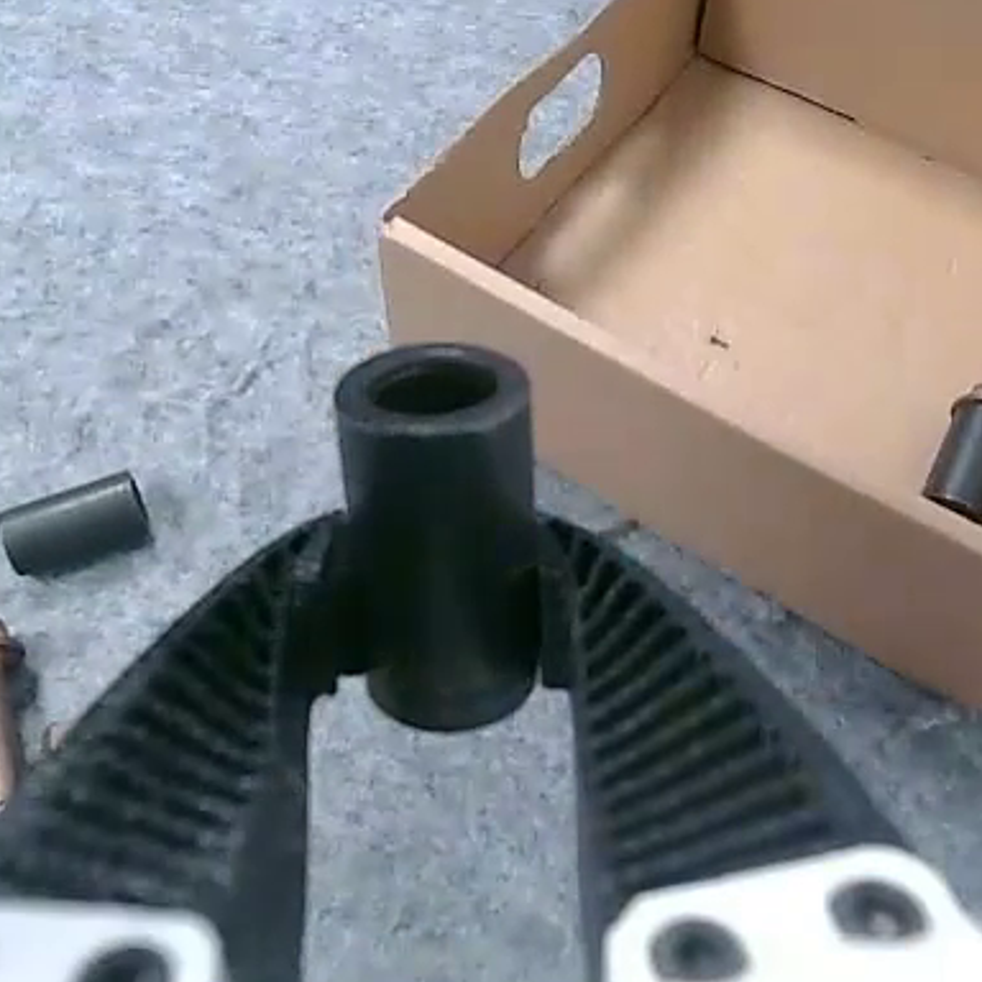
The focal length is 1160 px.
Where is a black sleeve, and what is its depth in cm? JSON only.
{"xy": [438, 459], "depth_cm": 11.7}
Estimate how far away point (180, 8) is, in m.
0.453
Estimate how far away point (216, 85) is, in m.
0.425
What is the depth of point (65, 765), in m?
0.093
